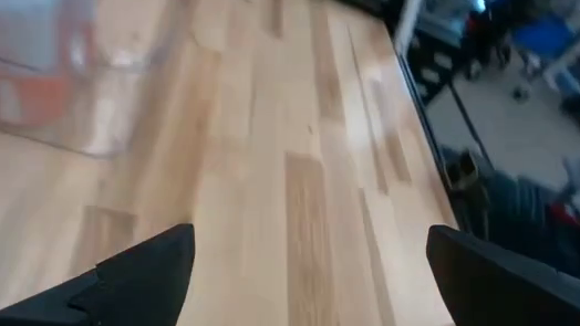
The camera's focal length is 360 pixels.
how far away is the surface at (11, 161) from the camera in this shot
Answer in centimeters. Answer in JSON.
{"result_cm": 27.3}
For this image, determine the depth of the surface at (453, 170). Answer in centimeters. Answer in JSON.
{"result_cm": 48.8}
How far back from the lens is the surface at (89, 147) (centimeters)? Answer in JSON.
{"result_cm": 30.8}
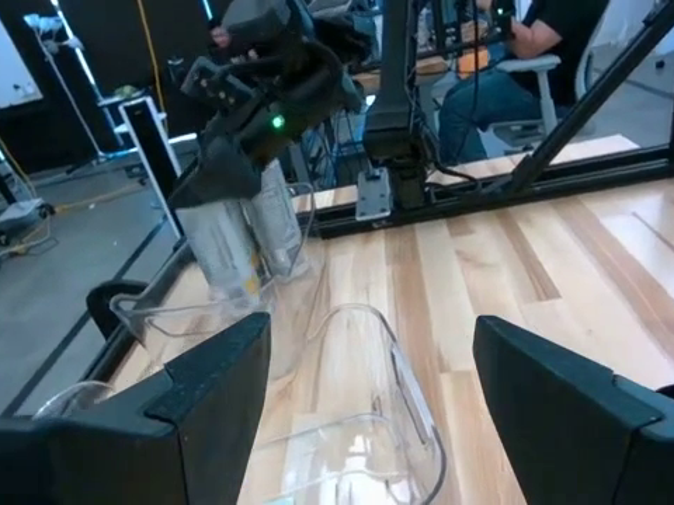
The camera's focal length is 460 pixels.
how far away is the surface at (24, 347) from the camera in this shot
Answer in centimeters. Answer in JSON.
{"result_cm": 230.9}
For this image, determine the depth of the surface at (34, 155). Answer in centimeters. Answer in JSON.
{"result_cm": 482.1}
How far back from the lens is the surface at (3, 174) (centimeters)? Answer in JSON.
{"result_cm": 453.4}
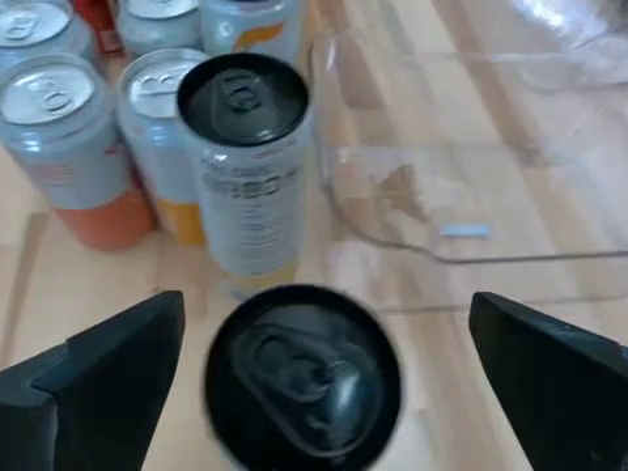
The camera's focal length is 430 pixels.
how far away is the surface at (257, 280) from the camera in this shot
Answer in centimeters. Answer in JSON.
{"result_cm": 24.8}
For this image, determine the depth of the surface at (192, 424). Answer in centimeters. Answer in JSON.
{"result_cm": 24.5}
How far back from the lens is the surface at (270, 346) (centimeters)? Answer in JSON.
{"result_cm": 12.2}
